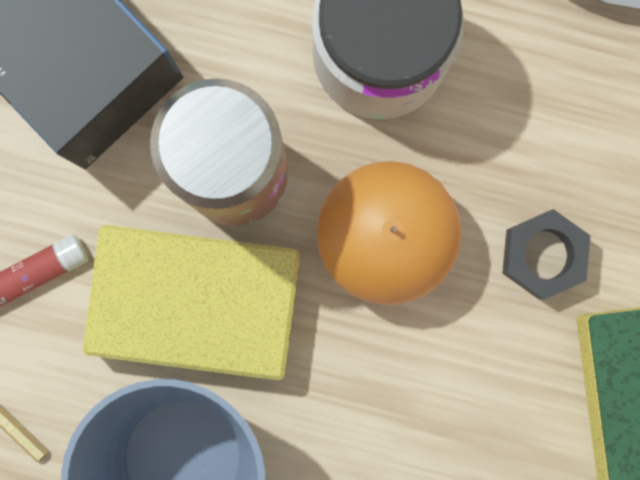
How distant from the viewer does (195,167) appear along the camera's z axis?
1.710ft

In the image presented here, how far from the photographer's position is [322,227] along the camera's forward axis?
61.0 cm

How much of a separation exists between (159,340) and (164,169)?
4.96 inches

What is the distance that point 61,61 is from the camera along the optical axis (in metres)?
0.584

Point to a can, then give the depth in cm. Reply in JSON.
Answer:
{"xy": [220, 151], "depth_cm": 52.2}

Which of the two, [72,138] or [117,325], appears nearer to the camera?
[72,138]

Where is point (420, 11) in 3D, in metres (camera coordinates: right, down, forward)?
(0.043, -0.099, 0.563)

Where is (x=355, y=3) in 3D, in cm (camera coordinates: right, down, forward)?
(1.5, -10.2, 56.3)

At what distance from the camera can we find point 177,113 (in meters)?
0.522

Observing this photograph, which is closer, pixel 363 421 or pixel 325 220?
pixel 325 220

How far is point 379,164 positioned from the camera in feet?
2.009

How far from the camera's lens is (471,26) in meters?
0.659

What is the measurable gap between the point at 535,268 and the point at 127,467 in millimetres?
226

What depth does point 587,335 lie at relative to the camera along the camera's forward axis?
62.8cm

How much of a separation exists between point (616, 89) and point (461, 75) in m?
0.079

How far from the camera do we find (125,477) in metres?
0.638

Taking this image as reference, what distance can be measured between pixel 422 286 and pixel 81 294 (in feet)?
0.570
